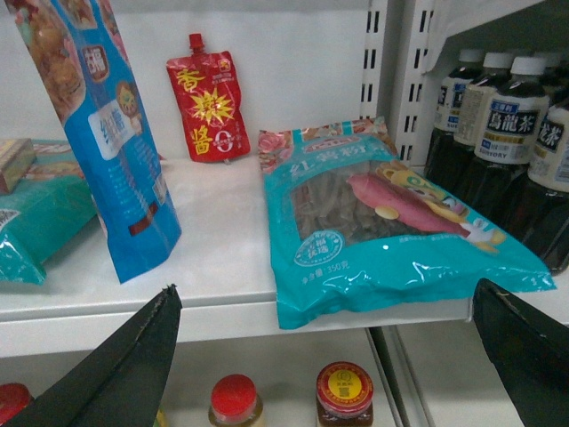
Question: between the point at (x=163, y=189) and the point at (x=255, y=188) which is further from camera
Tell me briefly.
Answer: The more distant is the point at (x=255, y=188).

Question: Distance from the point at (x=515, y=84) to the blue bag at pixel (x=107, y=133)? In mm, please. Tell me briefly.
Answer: My estimate is 403 mm.

